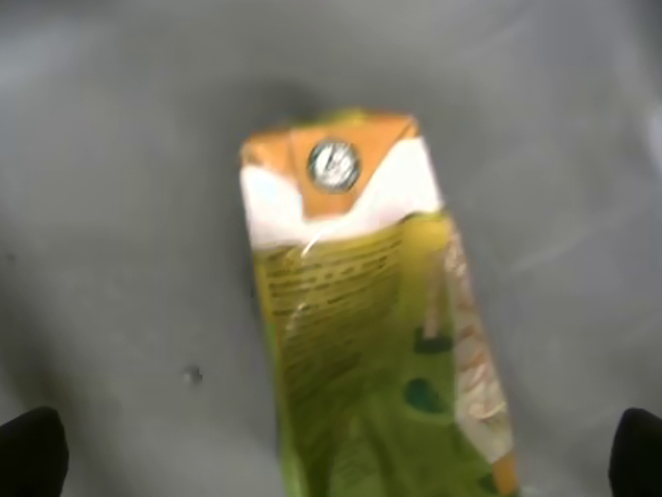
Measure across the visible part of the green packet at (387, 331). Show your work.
Physical size ≈ 4.6 cm
Endpoints: (270, 349), (478, 318)
Apparent size = √((478 - 270)² + (349 - 318)²) = 210 px
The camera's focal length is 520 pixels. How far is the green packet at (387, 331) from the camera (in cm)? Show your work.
Distance = focal length × physical size / apparent size = 520 × 4.6 / 210 = 11.4 cm
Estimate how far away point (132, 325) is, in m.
0.15
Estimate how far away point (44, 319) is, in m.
0.15
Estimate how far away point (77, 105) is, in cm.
14.8
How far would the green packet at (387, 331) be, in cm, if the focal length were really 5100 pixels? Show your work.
Distance = focal length × physical size / apparent size = 5100 × 4.6 / 210 = 111.7 cm
